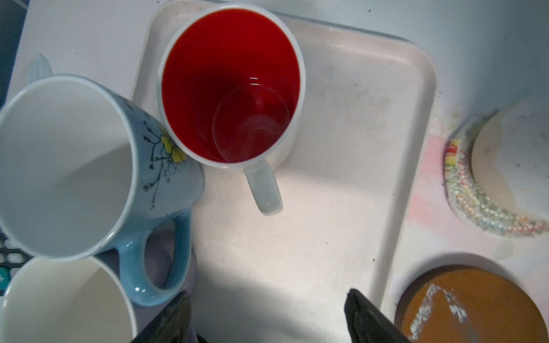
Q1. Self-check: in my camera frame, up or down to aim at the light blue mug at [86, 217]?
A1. Up.

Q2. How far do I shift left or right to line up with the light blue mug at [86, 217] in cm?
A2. Left: 11.6 centimeters.

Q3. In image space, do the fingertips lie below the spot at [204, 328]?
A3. No.

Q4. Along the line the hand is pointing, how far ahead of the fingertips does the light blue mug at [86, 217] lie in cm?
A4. About 4.4 centimeters.

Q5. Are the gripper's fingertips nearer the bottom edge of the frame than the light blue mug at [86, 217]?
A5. Yes.

